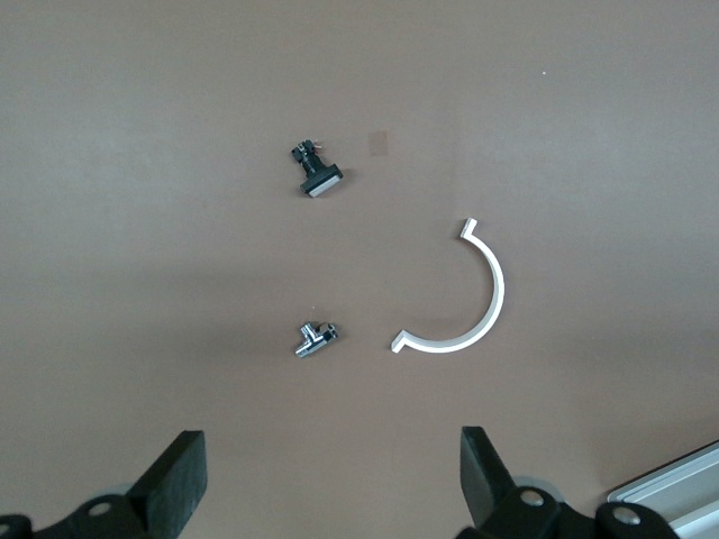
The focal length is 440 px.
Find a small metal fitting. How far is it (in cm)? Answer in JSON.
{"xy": [315, 338], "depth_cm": 55.8}
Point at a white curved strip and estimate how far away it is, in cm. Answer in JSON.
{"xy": [492, 311], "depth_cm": 54.6}
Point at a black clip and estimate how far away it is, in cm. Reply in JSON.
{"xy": [317, 172], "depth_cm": 52.0}
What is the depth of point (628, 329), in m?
0.557
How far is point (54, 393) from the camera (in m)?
0.600
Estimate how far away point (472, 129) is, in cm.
52.8
